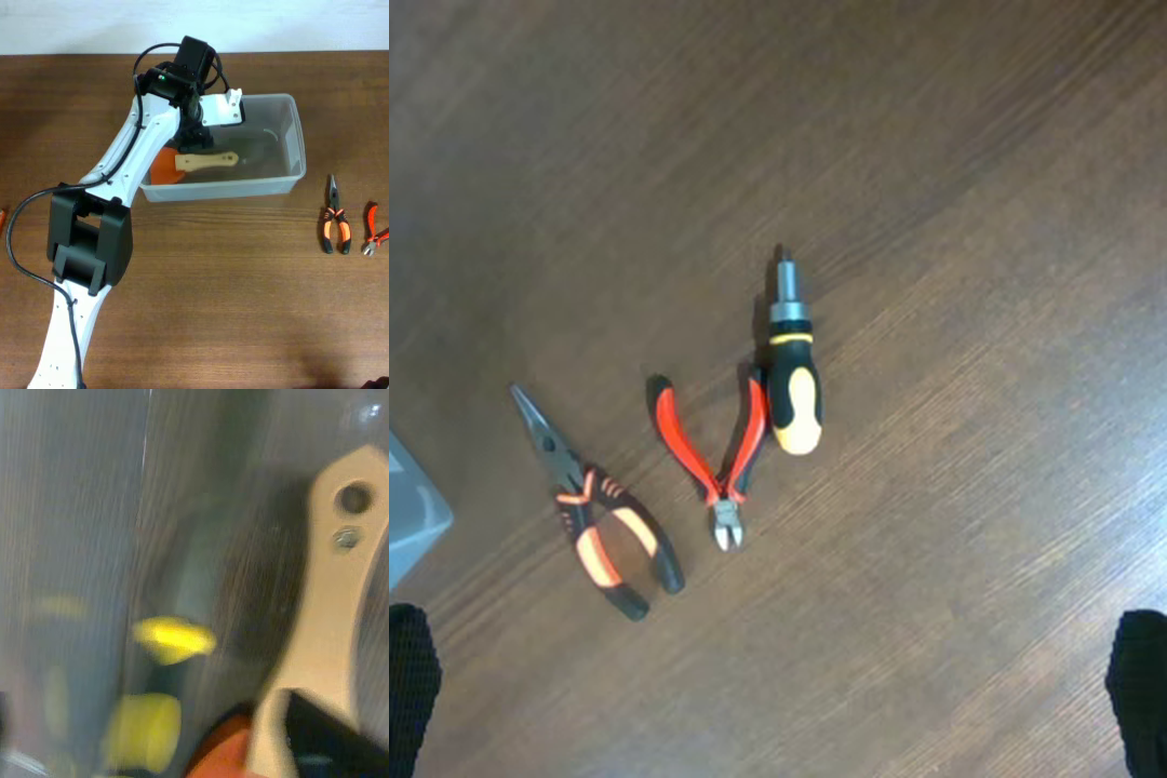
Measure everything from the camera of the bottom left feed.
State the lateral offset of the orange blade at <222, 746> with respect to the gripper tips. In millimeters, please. Right: 36mm
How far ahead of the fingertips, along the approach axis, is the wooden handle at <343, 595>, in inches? About 1.7in
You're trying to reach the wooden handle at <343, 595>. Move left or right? Right
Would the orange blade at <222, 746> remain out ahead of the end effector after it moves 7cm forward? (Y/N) N
